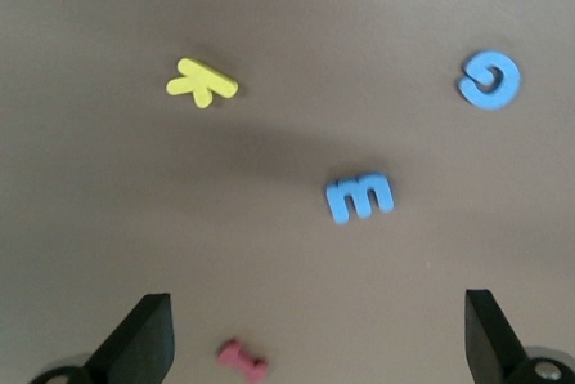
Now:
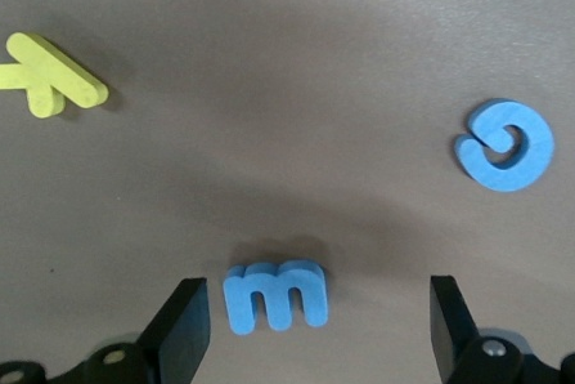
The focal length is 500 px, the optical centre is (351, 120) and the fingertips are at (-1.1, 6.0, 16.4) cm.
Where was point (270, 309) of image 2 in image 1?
[357, 205]
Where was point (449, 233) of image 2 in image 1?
[462, 142]
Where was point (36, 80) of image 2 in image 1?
[197, 85]
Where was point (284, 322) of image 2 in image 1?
[367, 212]
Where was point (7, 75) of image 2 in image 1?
[180, 85]
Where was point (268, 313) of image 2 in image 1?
[356, 207]
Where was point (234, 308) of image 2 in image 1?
[335, 207]
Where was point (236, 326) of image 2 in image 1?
[337, 219]
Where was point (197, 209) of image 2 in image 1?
[302, 149]
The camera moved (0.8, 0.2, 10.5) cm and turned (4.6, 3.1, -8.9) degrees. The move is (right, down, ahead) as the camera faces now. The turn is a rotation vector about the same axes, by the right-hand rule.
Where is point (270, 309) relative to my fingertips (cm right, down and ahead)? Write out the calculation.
Same point in image 1: (357, 205)
Lens distortion: small
Without the rotation = (357, 205) rotated by (-4.6, -3.1, 8.9) degrees = (313, 245)
Parallax in y = 245 - 309 = -64 px
Pixels from centre = 245 - 120 = 125 px
Depth = (focal length * move down - pixels from centre * move ahead) / parallax = (500 * 0.2 - 125 * 10.5) / (-64) = (100 - 1312.5) / (-64) = -1212.5 / (-64) = 18.9 cm
Right of the camera = (x - centre x) * depth / focal length = (270 - 351) * 18.9 / 500 = -3.1 cm
Down from the camera = (y - centre y) * depth / focal length = (309 - 120) * 18.9 / 500 = 7.1 cm
From the fingertips = (right, down, depth) - fingertips = (-3.1, 7.1, 18.9) - (-1.1, 6.0, 16.4) = (-2.0, 1.1, 2.5) cm
If I closed now, would that point be between the fingertips? no
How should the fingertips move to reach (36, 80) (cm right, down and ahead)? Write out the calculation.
Same point in image 1: (197, 85)
Lens distortion: small
Without the rotation = (197, 85) rotated by (-4.6, -3.1, 8.9) degrees = (172, 99)
Parallax in x = 172 - 36 = 136 px
Pixels from centre = 172 - 351 = -179 px
Depth = (focal length * move right - pixels from centre * move ahead) / parallax = (500 * 0.8 - (-179) * 10.5) / 136 = (400 - (-1879.5)) / 136 = 2279.5 / 136 = 16.8 cm
Right of the camera = (x - centre x) * depth / focal length = (36 - 351) * 16.8 / 500 = -10.6 cm
Down from the camera = (y - centre y) * depth / focal length = (80 - 120) * 16.8 / 500 = -1.3 cm
From the fingertips = (right, down, depth) - fingertips = (-10.6, -1.3, 16.8) - (-1.1, 6.0, 16.4) = (-9.5, -7.3, 0.4) cm
If I closed now, would that point be between the fingertips? no
